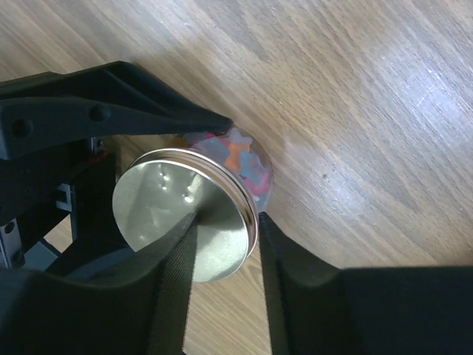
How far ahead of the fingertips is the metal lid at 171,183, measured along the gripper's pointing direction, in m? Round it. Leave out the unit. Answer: 0.01
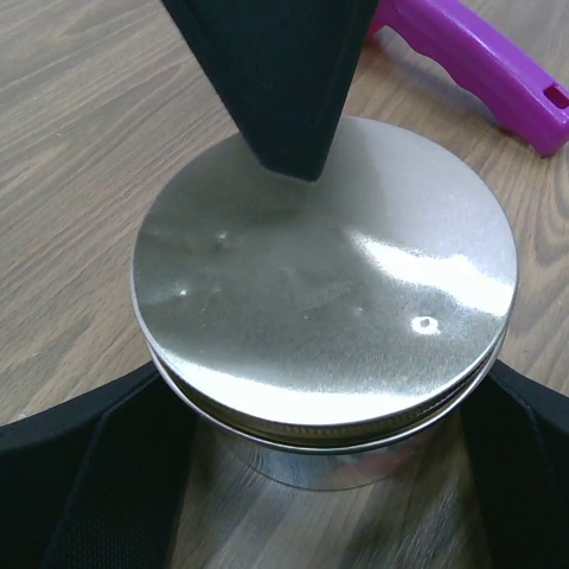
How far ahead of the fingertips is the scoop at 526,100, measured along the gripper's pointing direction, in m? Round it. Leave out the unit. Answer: 0.11
